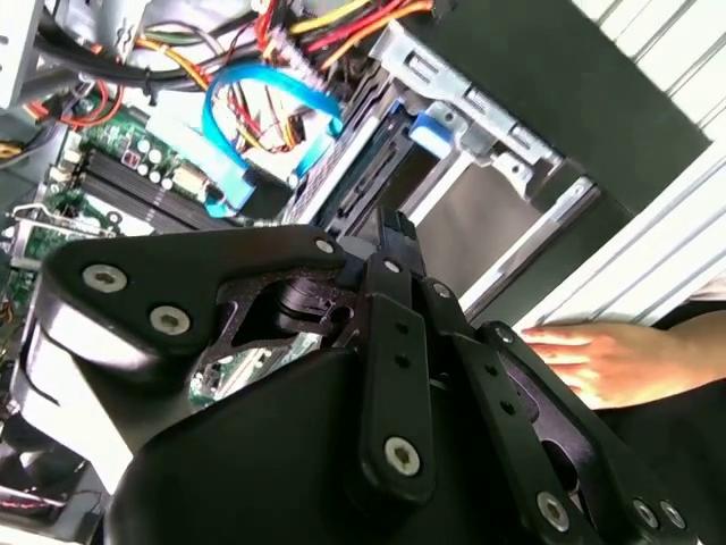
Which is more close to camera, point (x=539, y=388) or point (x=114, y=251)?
point (x=114, y=251)
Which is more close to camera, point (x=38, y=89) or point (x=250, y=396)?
point (x=250, y=396)
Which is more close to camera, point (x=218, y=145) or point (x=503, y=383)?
point (x=503, y=383)
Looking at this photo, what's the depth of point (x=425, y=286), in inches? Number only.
5
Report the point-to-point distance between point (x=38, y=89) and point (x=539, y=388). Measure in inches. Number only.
11
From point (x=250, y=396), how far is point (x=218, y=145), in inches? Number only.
3
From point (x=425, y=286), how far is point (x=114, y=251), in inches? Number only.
3
